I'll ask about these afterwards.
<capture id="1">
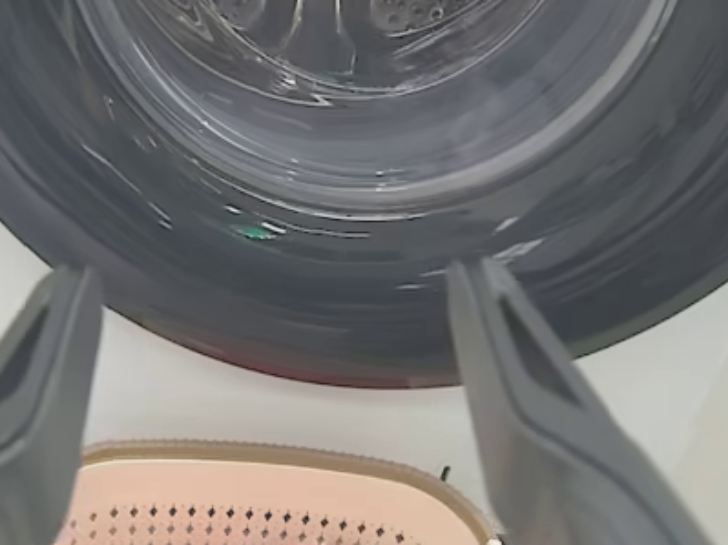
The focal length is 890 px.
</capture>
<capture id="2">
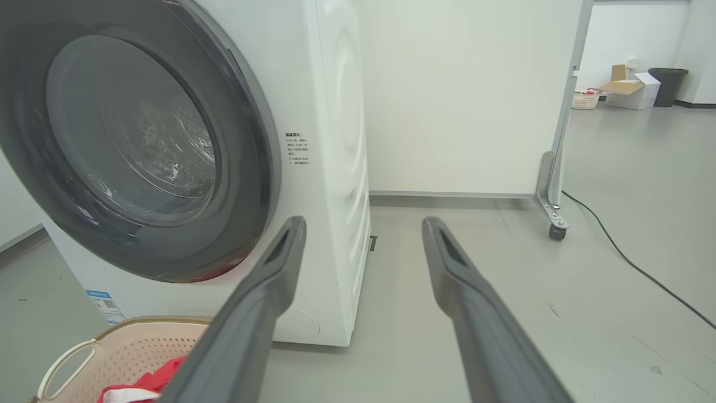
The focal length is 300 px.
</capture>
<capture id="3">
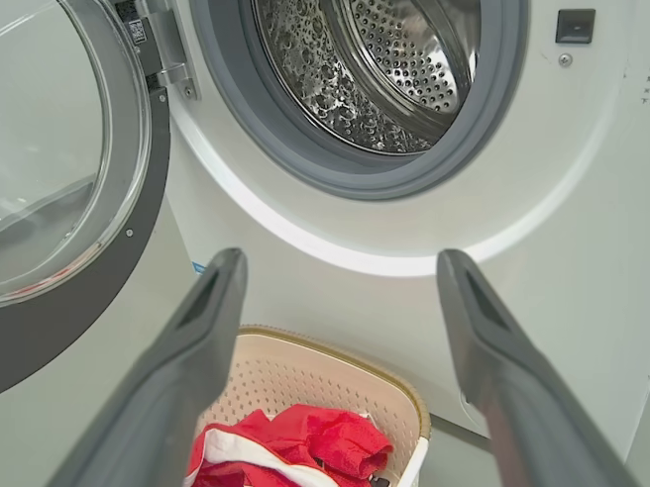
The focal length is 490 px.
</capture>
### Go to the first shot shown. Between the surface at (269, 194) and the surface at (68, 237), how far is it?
4.1 inches

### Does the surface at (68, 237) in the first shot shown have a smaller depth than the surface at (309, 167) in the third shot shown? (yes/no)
Yes

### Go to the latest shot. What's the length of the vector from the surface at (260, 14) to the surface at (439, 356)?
16.7 inches

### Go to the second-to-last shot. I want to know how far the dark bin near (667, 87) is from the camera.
94.0 inches

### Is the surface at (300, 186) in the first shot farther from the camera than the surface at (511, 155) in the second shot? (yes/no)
No

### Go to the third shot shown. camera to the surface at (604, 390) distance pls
17.1 inches

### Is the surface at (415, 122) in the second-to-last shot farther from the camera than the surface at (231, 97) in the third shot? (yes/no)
Yes

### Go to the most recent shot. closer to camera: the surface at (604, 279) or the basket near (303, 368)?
The surface at (604, 279)

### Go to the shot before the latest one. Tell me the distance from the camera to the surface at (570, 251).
35.3 inches

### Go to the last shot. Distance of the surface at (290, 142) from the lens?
20.6 inches

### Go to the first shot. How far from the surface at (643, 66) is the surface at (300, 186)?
6.8 inches

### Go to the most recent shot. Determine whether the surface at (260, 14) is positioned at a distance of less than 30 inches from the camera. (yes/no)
Yes

